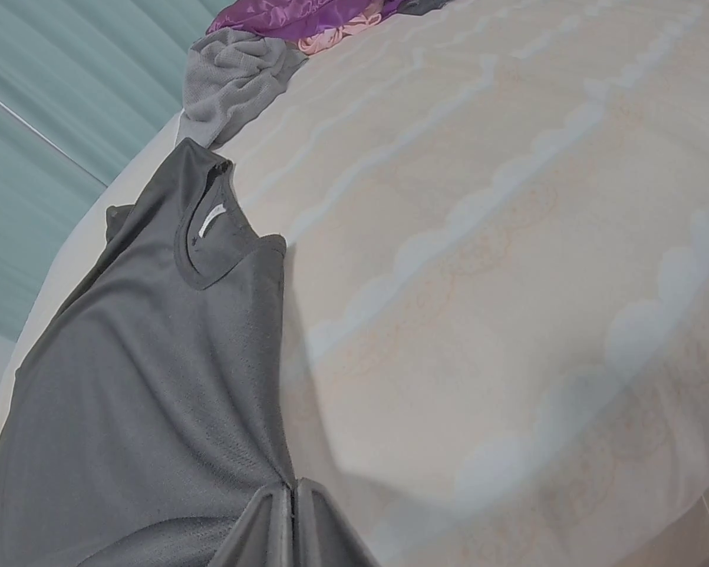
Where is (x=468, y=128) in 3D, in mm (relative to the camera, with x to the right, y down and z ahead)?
(66, -87, 164)

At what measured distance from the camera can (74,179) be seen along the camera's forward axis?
3.855 feet

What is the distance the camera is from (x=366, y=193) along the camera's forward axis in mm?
169

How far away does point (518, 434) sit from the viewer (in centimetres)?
7.8

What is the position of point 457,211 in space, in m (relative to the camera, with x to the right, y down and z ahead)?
(0.045, -0.031, 0.134)

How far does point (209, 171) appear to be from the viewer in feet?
0.906

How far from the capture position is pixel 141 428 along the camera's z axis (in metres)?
0.130

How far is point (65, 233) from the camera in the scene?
1.299 meters

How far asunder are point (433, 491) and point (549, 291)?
7.3 cm

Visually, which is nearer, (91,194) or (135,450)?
(135,450)

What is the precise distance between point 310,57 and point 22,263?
2.192 meters

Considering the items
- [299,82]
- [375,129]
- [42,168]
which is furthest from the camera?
[42,168]

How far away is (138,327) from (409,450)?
0.201m

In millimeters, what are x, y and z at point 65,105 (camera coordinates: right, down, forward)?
(-1312, -949, 957)

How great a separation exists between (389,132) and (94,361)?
11.53 inches

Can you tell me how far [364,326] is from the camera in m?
0.122

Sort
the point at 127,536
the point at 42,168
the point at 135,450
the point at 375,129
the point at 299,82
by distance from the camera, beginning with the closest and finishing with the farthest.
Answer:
the point at 127,536 → the point at 135,450 → the point at 375,129 → the point at 299,82 → the point at 42,168

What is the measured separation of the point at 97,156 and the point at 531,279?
1859 mm

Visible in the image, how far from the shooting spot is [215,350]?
0.137 m

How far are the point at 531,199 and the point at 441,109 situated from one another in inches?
3.98

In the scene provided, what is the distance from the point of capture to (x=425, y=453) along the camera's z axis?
85 millimetres

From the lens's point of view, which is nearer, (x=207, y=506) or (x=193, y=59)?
(x=207, y=506)

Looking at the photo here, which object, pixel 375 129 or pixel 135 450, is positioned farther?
pixel 375 129
